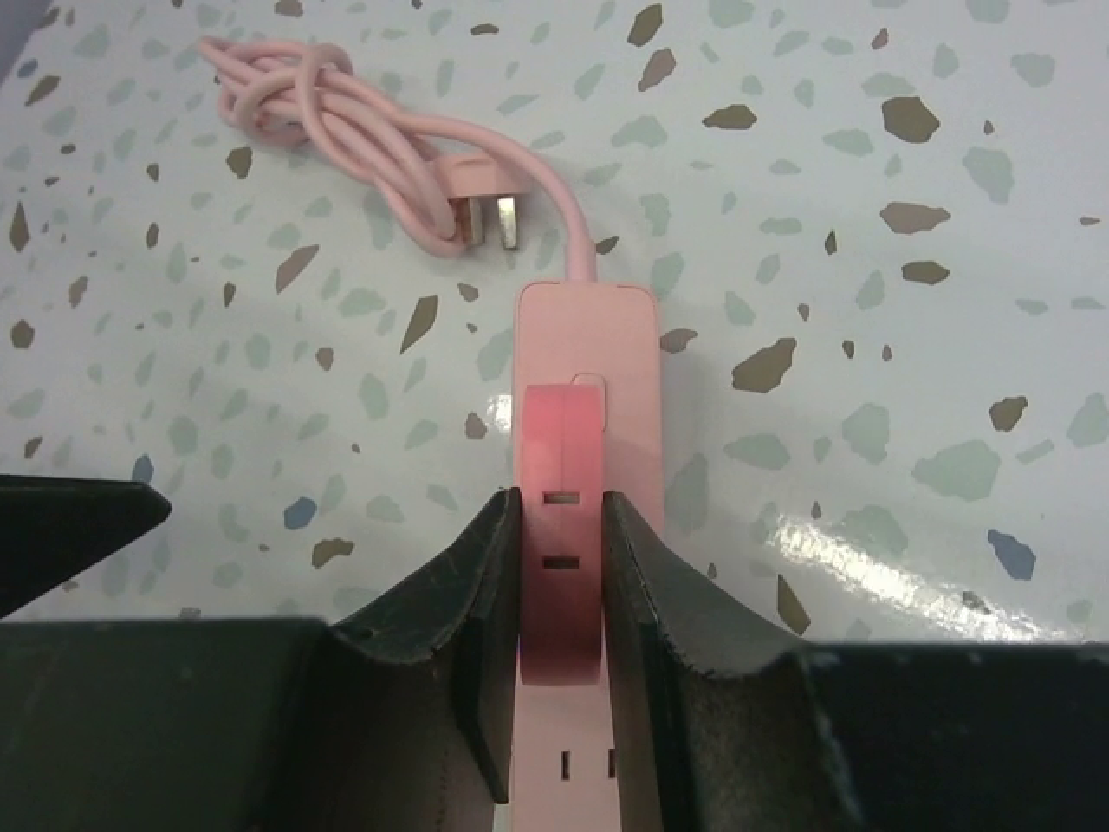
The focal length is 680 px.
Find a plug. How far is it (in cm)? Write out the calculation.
Location: (482, 177)
Opposite edges: (474, 245), (483, 150)
Apparent size = √((483 − 474)² + (245 − 150)²) = 95 px
Actual size ≈ 3.7 cm
Depth = focal length × actual size ÷ apparent size = 680 × 3.7 ÷ 95 = 26.5 cm
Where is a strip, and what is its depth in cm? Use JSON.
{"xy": [586, 347], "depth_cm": 20.1}
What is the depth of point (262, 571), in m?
0.271
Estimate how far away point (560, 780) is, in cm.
18.3
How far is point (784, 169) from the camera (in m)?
0.246
